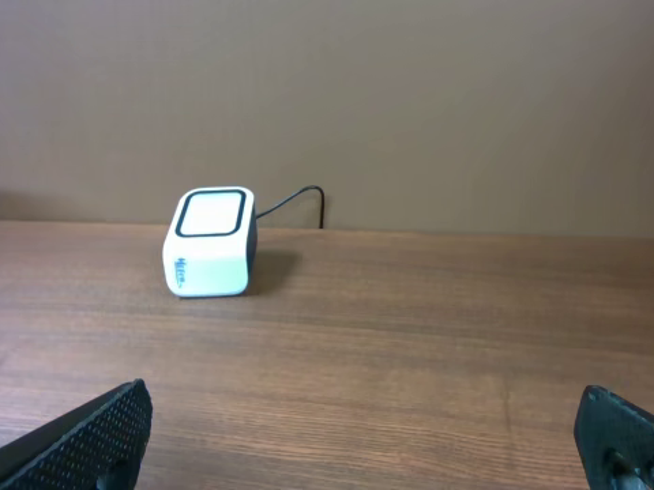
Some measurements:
Depth-wise, of the spot at pixel x=4, y=372 and the spot at pixel x=82, y=304, the nearer is the spot at pixel x=4, y=372.
The camera is separated from the spot at pixel x=220, y=217 by 51 cm.
Of the spot at pixel x=134, y=340 and the spot at pixel x=104, y=199, the one farther from the camera is the spot at pixel x=104, y=199.
From the viewpoint of this photo, the spot at pixel x=589, y=121 is 51 cm away.
The scene depth at the spot at pixel x=18, y=266 is 60 cm.
